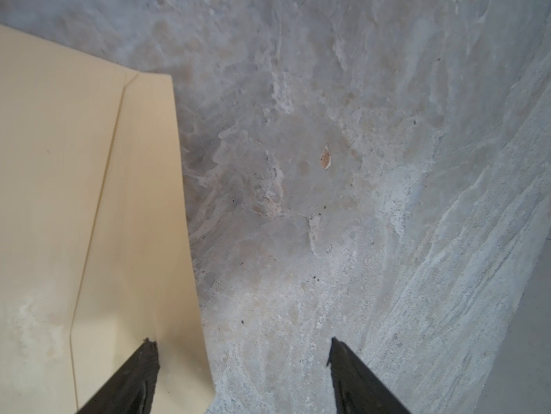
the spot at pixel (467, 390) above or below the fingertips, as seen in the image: below
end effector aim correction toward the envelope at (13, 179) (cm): left 8, up 6
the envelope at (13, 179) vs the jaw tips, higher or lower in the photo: higher
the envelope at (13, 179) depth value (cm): 9
